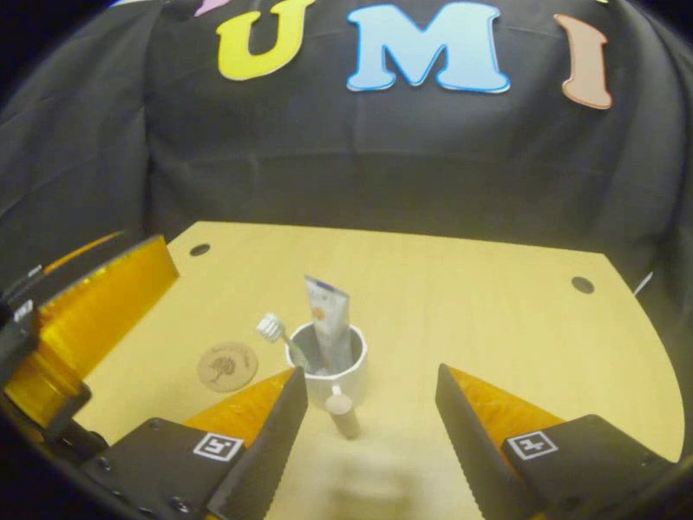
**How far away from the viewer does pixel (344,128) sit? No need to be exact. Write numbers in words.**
five hundred eighty-seven millimetres

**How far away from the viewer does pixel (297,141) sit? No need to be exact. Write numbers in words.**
six hundred forty-one millimetres

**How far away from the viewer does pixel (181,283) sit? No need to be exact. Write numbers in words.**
five hundred three millimetres

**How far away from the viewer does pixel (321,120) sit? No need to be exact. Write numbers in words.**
five hundred ninety-five millimetres

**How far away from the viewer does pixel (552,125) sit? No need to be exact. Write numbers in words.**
four hundred nine millimetres

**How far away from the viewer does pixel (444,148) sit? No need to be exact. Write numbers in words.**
five hundred thirty-five millimetres

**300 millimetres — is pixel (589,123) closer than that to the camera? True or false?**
false

